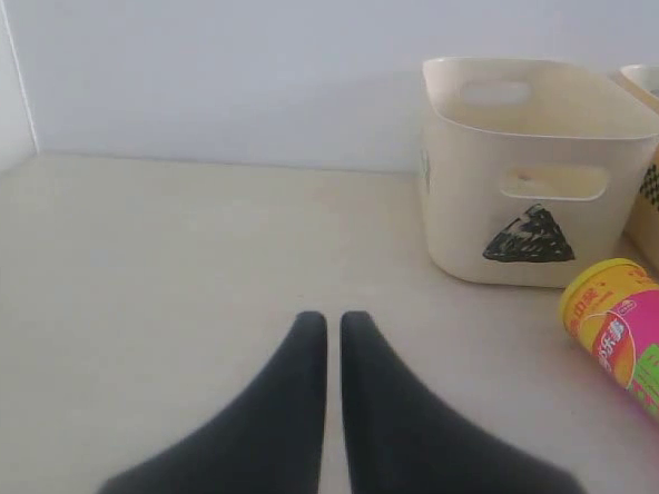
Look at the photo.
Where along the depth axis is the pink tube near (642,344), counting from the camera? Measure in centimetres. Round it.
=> 35cm
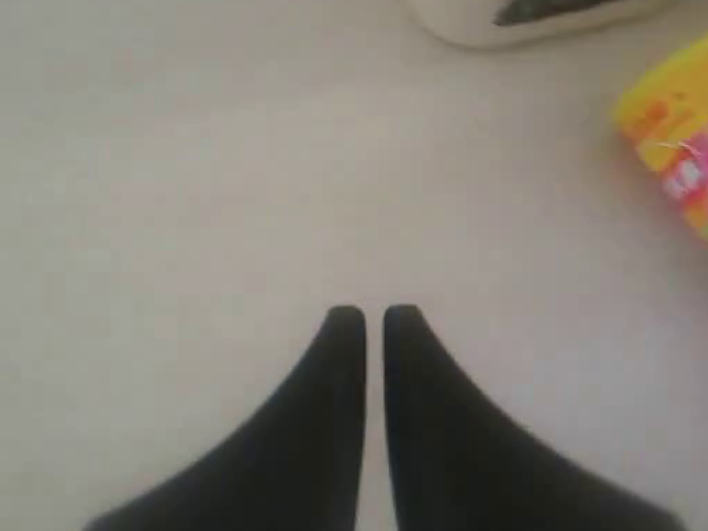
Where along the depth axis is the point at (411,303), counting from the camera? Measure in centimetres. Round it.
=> 36cm
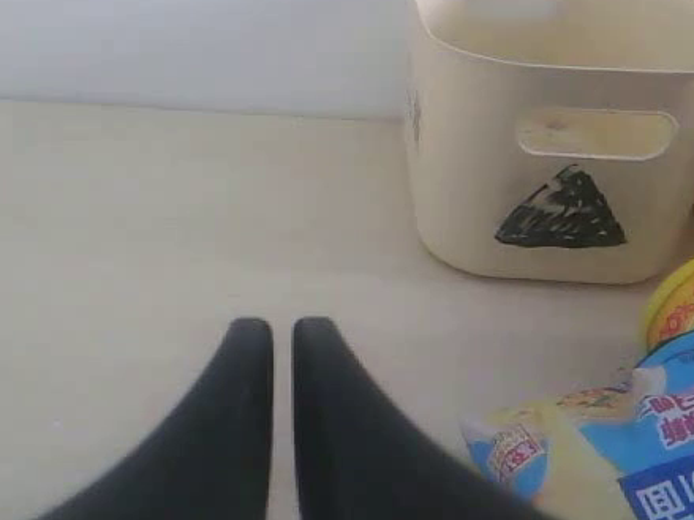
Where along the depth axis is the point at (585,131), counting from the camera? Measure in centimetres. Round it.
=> 60cm
